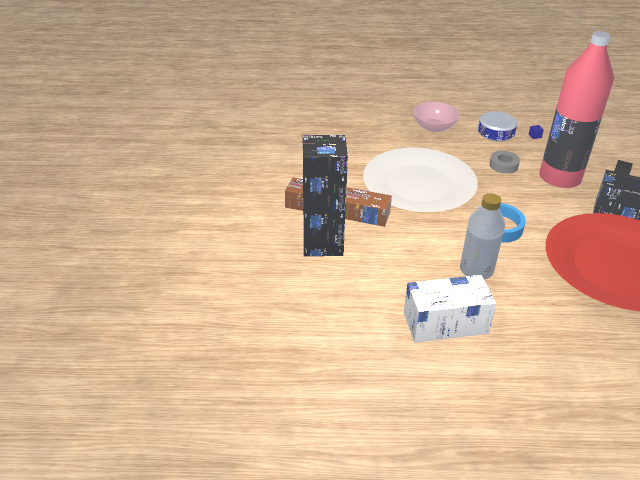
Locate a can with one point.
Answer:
(497, 126)

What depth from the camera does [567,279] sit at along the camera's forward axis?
1.130 metres

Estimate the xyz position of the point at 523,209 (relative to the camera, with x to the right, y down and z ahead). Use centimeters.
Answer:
(40.4, -6.1, 131.9)

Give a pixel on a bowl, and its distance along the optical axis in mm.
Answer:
(436, 116), 1586 mm

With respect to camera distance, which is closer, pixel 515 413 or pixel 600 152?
pixel 515 413

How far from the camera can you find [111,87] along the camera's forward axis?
5.582 feet

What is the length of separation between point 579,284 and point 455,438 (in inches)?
15.31

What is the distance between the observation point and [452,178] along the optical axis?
1.390 meters

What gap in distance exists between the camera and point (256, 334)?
1057mm

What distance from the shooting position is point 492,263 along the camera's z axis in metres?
1.142

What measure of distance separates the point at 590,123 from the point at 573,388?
55.6cm

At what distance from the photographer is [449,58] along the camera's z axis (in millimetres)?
1856

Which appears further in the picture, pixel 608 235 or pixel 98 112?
pixel 98 112

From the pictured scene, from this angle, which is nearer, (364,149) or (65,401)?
(65,401)

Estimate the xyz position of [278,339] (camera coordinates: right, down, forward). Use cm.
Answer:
(-6.5, 15.7, 104.9)

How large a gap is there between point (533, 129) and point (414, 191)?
1.214 ft

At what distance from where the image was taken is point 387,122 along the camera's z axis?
5.178ft

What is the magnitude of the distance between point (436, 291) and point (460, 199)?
0.339 m

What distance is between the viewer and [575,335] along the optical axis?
1.062m
